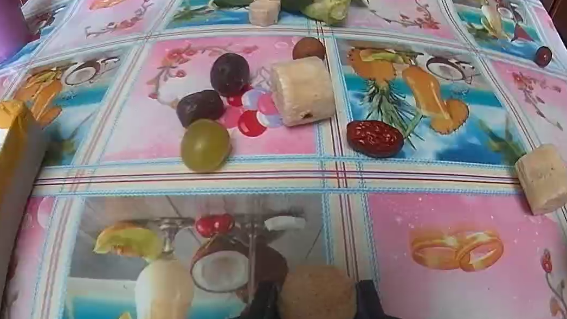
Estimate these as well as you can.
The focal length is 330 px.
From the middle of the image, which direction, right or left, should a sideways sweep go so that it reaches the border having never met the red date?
Left.
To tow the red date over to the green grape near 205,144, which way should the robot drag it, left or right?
Left.
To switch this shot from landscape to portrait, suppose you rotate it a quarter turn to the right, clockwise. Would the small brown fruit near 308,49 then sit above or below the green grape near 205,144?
Below.
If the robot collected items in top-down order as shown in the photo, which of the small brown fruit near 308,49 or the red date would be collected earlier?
The small brown fruit.
